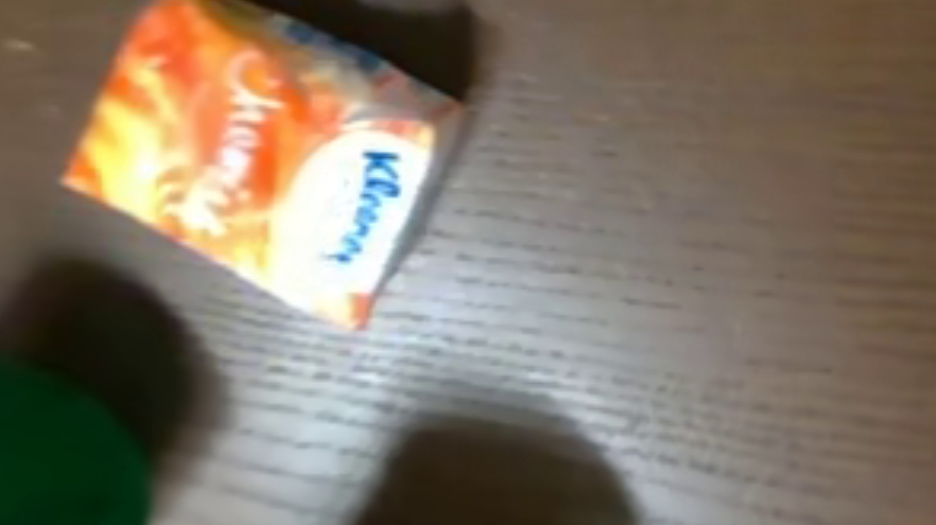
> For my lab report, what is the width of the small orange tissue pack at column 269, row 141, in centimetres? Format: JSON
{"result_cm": 7}
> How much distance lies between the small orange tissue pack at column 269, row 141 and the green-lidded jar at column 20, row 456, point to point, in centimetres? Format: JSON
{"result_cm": 10}
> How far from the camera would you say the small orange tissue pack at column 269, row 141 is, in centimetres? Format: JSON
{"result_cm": 21}
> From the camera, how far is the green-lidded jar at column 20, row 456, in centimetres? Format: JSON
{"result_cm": 24}
